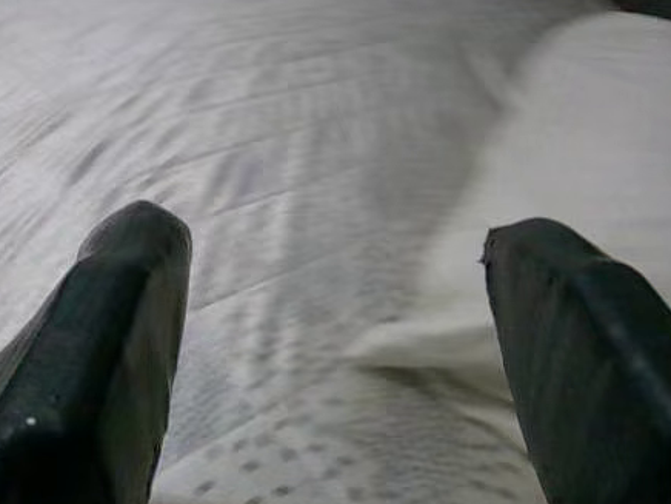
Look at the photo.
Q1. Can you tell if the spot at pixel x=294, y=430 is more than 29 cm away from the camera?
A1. yep

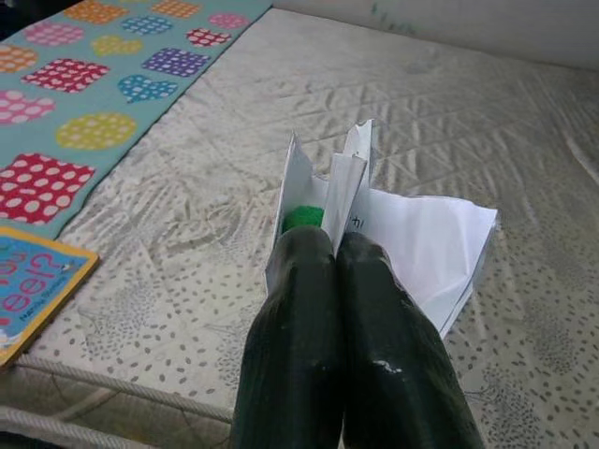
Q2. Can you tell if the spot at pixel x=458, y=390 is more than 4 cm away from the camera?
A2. yep

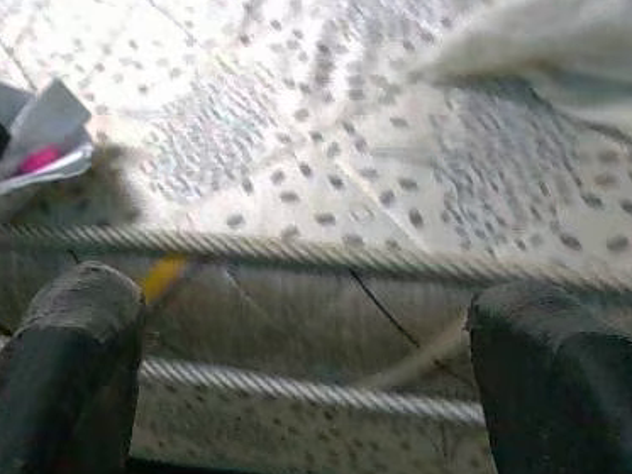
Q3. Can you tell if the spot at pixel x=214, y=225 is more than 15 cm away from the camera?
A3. yep

